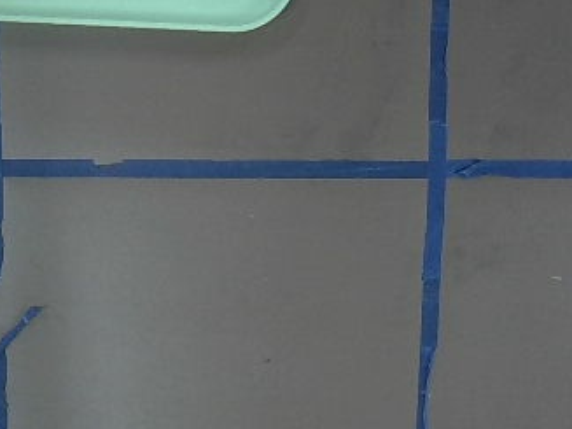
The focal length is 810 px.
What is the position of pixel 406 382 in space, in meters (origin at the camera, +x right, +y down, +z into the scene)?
(0.069, 0.097, 0.471)

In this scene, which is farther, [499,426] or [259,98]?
[499,426]

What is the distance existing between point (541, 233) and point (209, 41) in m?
0.22

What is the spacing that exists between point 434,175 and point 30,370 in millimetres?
252

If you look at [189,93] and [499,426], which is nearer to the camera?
[189,93]

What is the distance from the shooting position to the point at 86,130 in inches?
17.27

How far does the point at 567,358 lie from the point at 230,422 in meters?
0.20

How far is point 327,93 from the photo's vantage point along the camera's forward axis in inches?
17.68

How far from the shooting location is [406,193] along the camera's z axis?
0.46 m

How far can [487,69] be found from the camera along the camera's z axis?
45.6cm

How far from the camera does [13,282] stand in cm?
44.4

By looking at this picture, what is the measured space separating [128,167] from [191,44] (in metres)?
0.07

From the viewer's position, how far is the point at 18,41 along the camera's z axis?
430mm

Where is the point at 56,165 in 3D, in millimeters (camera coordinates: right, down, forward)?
(-126, -27, 439)

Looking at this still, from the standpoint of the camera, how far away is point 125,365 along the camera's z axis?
1.492ft

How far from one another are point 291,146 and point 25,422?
0.712 feet

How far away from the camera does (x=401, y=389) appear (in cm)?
47.2

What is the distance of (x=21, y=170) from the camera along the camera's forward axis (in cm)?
43.8

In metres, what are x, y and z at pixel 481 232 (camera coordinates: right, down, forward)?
(0.110, 0.010, 0.466)

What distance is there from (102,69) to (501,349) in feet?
0.90

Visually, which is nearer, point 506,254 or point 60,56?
point 60,56
